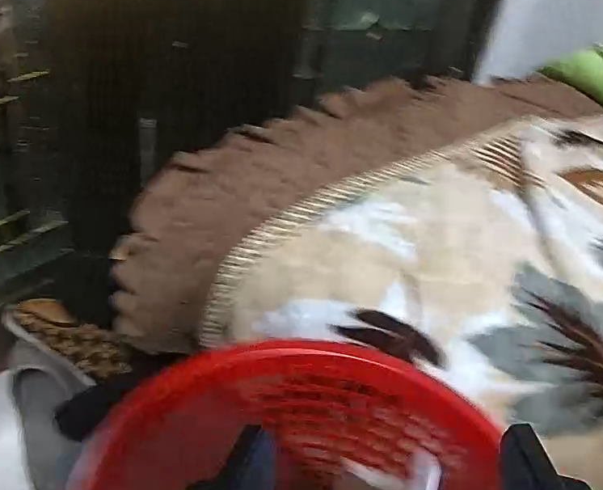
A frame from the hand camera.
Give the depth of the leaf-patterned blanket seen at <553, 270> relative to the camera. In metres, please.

0.309 metres.

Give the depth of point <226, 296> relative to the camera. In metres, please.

0.331 metres.

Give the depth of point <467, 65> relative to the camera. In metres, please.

1.148 metres.

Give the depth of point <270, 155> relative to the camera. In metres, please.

0.402 metres.

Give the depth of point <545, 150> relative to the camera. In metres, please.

0.476 metres.

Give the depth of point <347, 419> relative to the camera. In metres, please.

0.251 metres.

